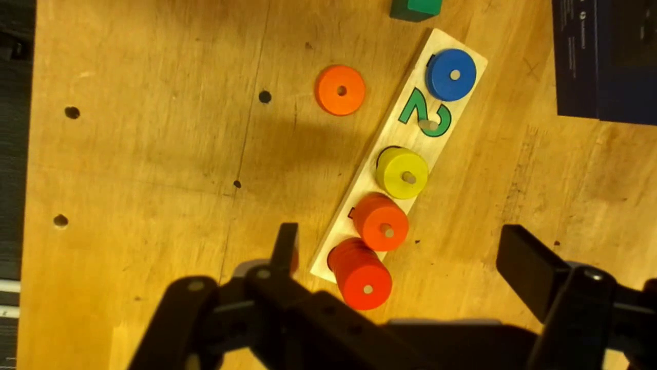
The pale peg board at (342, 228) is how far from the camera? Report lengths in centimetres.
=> 30.6
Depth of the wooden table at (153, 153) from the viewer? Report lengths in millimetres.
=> 277
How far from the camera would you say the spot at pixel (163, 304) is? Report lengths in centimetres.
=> 9.9
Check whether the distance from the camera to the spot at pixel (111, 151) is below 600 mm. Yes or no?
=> yes
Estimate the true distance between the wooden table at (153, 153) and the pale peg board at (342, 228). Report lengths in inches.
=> 6.1
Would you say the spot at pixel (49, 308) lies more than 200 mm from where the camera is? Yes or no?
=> yes
